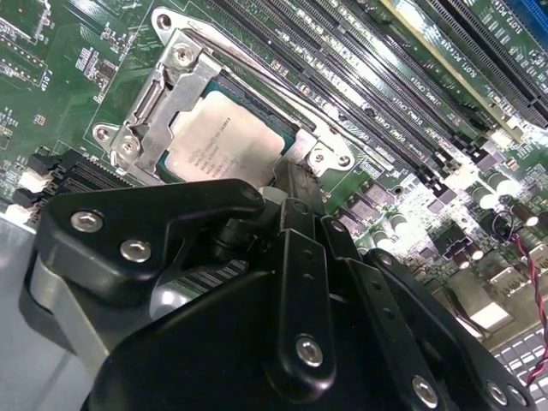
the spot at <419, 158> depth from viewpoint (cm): 15.5
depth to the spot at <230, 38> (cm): 13.2
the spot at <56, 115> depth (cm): 14.8
